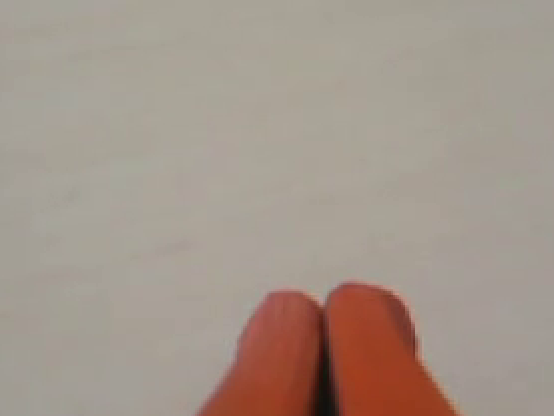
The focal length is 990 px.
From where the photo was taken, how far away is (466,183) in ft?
1.347

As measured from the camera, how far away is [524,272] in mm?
371

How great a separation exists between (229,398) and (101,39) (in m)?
0.444

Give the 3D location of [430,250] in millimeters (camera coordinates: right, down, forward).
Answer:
(59, 16, 384)

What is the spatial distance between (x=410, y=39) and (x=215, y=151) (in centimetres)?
12.6

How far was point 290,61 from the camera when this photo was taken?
489mm

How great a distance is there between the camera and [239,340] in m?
0.359

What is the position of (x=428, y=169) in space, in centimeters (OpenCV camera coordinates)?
(6.4, -1.6, 41.9)

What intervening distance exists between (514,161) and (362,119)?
0.073m

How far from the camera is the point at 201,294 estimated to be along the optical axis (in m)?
0.376

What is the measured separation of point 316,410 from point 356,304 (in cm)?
2.0

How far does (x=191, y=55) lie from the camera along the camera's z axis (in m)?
0.498

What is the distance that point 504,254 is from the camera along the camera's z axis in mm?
379

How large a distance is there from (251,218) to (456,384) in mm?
112

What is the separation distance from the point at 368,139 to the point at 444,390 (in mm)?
137

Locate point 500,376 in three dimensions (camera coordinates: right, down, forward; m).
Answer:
(0.075, 0.056, 0.338)

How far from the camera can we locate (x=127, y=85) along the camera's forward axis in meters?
0.482

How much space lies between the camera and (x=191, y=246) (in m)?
0.395
